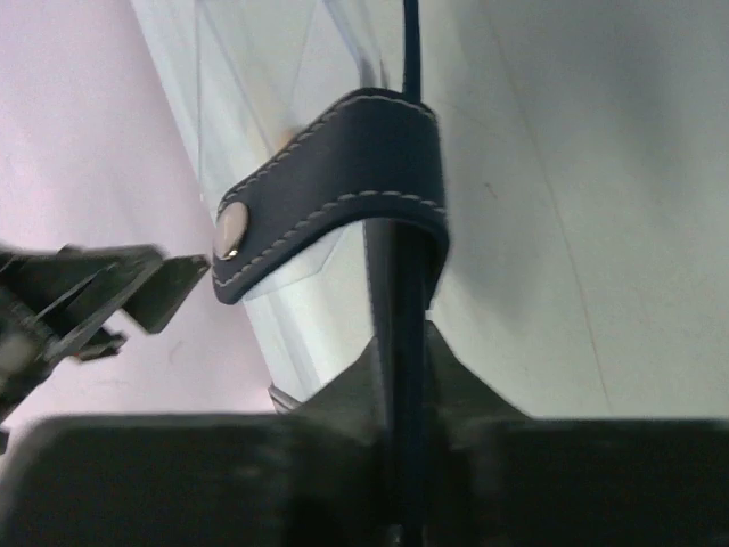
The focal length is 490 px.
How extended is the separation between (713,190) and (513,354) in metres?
0.114

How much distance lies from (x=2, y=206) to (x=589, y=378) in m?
0.809

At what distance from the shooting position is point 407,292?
9.1 centimetres

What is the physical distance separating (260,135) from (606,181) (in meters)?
0.334

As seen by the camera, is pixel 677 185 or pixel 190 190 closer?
pixel 677 185

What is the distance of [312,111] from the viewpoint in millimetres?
310

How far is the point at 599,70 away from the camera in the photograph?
13.1 cm

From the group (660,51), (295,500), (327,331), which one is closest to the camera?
(295,500)

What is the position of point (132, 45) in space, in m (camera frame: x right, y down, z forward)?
(-0.358, -0.355, 0.793)

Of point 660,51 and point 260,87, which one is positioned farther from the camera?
point 260,87

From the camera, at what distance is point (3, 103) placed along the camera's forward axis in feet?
2.385

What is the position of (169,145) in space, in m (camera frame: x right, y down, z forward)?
(-0.308, -0.204, 0.809)

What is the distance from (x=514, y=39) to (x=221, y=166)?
49.5 cm

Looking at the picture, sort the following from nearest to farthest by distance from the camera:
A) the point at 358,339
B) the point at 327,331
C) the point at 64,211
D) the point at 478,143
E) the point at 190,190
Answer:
the point at 478,143
the point at 358,339
the point at 327,331
the point at 64,211
the point at 190,190

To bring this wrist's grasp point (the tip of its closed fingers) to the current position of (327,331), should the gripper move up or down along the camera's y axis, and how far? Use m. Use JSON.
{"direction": "down", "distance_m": 0.034}

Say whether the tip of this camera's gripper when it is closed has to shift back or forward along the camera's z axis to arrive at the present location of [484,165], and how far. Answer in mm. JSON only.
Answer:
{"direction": "forward", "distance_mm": 38}

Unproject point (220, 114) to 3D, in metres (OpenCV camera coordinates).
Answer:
(-0.145, -0.161, 0.512)

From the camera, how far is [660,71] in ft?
0.382

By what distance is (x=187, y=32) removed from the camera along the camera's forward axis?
1.727 ft

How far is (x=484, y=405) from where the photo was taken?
8.4 centimetres

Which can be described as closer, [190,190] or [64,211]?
[64,211]

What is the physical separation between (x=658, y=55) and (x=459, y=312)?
14.6 centimetres

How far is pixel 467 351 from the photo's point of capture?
0.800 feet

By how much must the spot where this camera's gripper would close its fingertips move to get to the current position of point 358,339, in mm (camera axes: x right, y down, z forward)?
(-18, 33, 230)

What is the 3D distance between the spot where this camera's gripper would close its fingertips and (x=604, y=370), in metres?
0.075

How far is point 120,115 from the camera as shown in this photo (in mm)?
783

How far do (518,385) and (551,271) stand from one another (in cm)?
6.6
